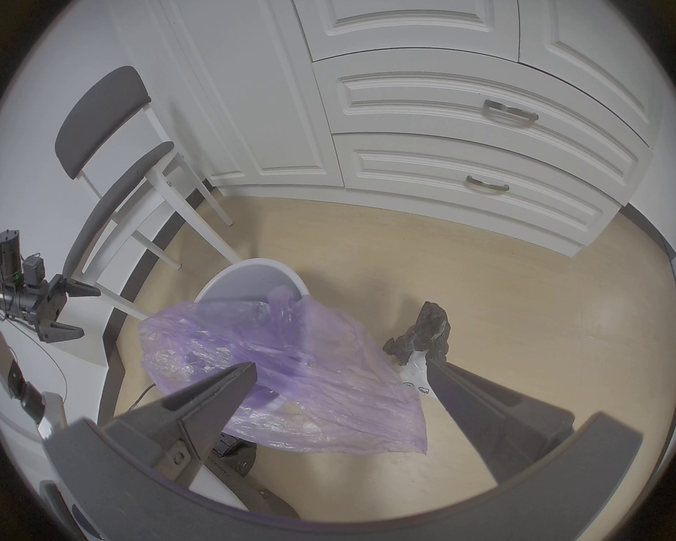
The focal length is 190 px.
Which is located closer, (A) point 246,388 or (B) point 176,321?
(A) point 246,388

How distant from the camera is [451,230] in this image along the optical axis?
0.499 m

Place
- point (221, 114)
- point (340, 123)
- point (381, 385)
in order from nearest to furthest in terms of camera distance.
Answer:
1. point (381, 385)
2. point (340, 123)
3. point (221, 114)

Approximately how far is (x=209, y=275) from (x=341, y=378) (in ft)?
2.280

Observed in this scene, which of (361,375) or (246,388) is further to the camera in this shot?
(361,375)

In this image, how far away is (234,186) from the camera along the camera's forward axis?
812 mm

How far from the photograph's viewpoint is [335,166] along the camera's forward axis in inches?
20.14

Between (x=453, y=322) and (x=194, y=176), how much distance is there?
934 millimetres

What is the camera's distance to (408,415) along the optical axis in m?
0.131

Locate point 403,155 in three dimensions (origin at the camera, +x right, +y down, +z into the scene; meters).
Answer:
(0.161, -0.279, 0.400)

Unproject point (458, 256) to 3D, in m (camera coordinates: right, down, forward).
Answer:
(0.327, -0.039, 0.456)

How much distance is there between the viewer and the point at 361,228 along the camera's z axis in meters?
0.578

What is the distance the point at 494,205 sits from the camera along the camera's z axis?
0.381 meters

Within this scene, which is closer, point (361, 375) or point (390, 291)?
point (361, 375)

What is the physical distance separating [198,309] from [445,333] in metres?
0.378

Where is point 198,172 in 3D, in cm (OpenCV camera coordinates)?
(-82.7, -58.2, 87.5)

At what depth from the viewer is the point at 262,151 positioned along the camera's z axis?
0.551 metres

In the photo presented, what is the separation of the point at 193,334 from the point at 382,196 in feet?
1.891

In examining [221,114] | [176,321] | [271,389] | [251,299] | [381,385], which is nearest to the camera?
[381,385]

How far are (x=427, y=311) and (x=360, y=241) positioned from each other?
0.333 meters

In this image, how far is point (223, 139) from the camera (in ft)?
1.783

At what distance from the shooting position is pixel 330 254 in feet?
1.821

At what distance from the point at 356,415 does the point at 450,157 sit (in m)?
0.496
